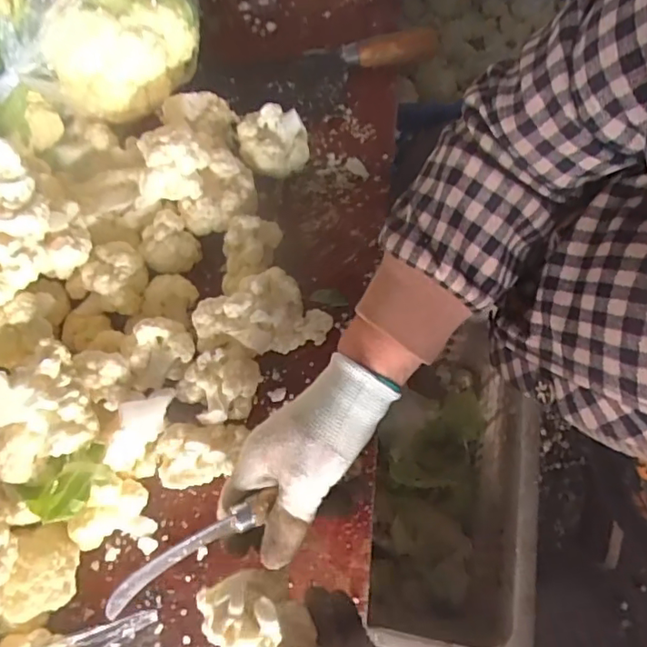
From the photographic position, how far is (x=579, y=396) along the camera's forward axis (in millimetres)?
317

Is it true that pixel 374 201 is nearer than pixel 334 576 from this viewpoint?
No

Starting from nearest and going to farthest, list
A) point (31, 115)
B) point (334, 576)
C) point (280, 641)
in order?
point (280, 641) → point (334, 576) → point (31, 115)

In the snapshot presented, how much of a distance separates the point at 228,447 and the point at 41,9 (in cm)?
36.8

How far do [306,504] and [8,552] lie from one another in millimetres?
196

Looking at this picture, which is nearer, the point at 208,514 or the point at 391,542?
the point at 208,514

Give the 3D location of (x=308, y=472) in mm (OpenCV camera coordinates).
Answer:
(-9, 89, 343)

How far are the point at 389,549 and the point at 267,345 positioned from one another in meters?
0.409

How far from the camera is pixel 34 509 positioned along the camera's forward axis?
398 millimetres

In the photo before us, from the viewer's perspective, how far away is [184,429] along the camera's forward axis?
428 mm

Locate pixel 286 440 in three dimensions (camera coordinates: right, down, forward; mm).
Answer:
(-23, 72, 351)

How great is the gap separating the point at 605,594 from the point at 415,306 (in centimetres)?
59.1

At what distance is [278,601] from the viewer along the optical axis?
1.195 ft

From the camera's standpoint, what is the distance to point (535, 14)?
0.799 m

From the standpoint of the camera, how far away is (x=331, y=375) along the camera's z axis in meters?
0.368

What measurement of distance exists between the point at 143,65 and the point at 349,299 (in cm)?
28.9

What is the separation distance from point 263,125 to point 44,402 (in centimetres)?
31.8

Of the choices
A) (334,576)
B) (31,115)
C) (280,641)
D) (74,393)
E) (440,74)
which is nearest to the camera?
(280,641)

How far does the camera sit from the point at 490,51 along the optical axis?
78.5 cm

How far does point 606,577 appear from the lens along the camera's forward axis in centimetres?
73.4

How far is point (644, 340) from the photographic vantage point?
10.61 inches

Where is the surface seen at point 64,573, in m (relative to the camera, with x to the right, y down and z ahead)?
(-0.182, 0.175, 0.402)

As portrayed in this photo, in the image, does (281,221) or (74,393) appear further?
(281,221)
